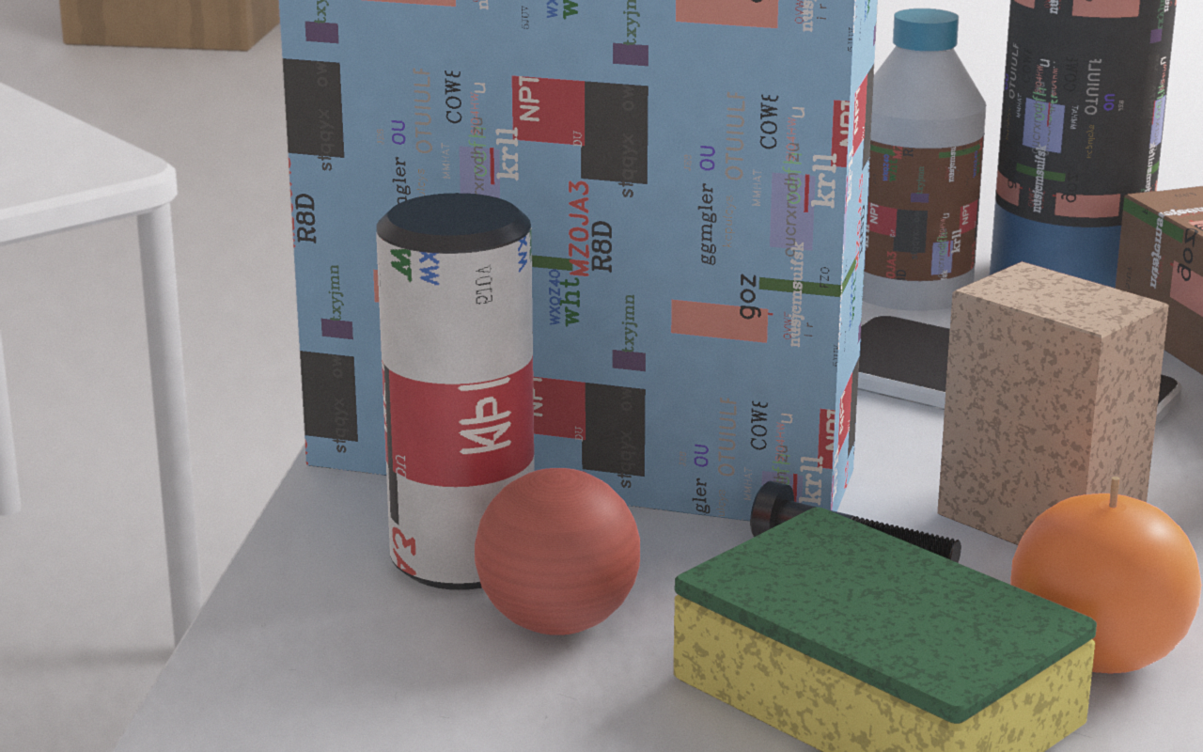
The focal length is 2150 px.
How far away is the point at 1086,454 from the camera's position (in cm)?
76.6

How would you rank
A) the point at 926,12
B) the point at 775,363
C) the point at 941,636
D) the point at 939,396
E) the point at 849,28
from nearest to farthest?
1. the point at 941,636
2. the point at 849,28
3. the point at 775,363
4. the point at 939,396
5. the point at 926,12

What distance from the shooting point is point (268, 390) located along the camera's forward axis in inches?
98.95

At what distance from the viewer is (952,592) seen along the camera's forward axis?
68.9 centimetres

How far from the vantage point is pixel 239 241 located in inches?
117.74

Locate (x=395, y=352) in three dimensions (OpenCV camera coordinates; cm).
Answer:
(-7.1, -0.8, 73.9)

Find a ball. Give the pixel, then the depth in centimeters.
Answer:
[557, 551], 70.8 centimeters

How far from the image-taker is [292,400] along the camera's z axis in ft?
8.156

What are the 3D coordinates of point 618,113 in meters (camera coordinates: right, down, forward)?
(0.006, -0.094, 0.770)

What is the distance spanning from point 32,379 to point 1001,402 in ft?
6.358

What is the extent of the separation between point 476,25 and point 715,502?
20.0cm

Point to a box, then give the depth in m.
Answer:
(1046, 396), 0.772 m

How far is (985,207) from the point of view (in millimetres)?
1162

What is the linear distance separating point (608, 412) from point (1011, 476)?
0.152 metres

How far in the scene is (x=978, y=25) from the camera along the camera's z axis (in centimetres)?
153.0

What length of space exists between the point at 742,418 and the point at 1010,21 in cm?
30.7

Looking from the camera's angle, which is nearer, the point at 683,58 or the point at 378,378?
the point at 683,58

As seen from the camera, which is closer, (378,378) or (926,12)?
(378,378)

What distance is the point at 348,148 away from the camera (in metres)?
0.804
